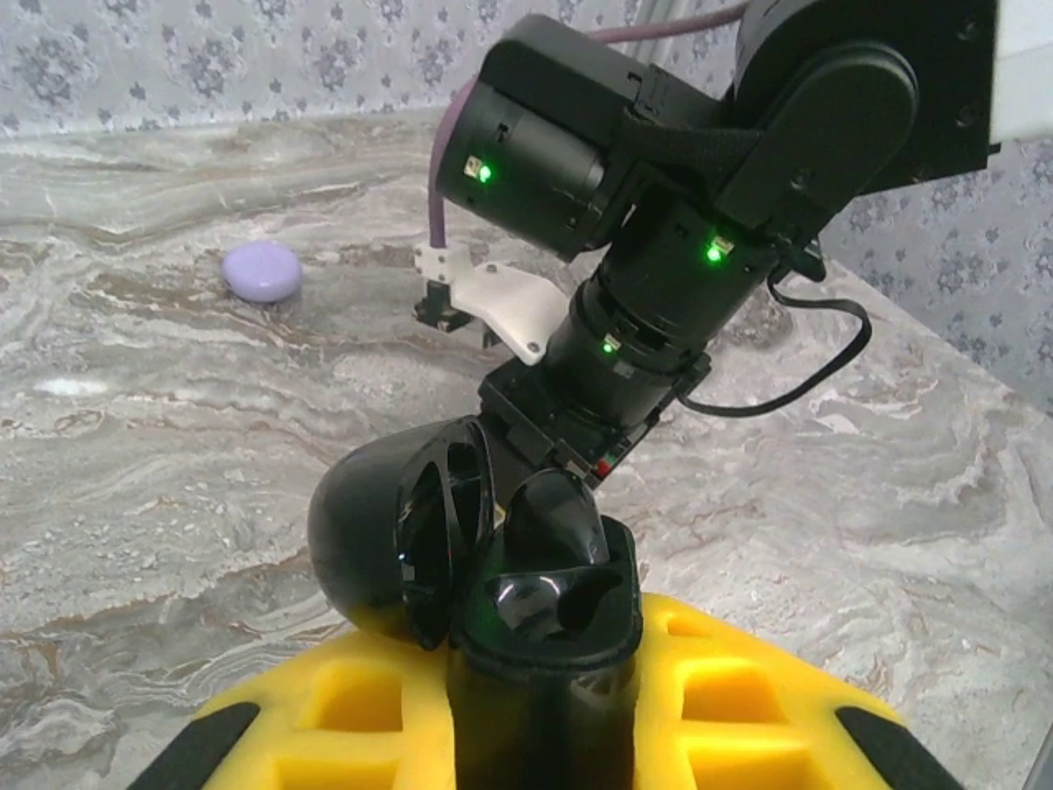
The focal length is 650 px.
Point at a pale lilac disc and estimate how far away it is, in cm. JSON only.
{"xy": [264, 272], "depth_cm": 41.6}
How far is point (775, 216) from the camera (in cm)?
19.8
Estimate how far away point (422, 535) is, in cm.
7.2
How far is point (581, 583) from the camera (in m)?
0.080
